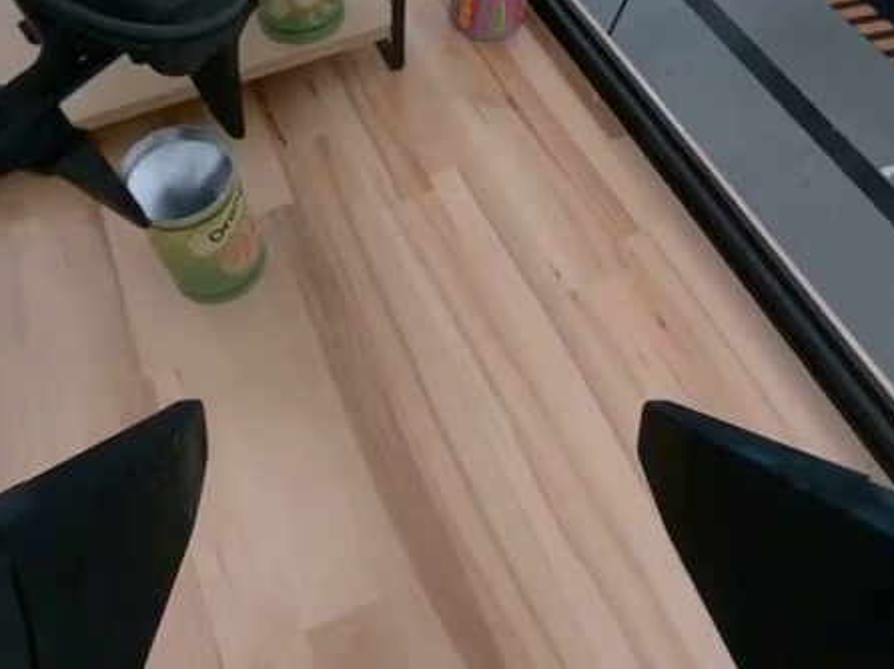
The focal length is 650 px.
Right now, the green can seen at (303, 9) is 16.6 inches from the gripper tips.
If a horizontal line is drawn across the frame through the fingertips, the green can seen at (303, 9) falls above it.
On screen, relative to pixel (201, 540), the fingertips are higher.
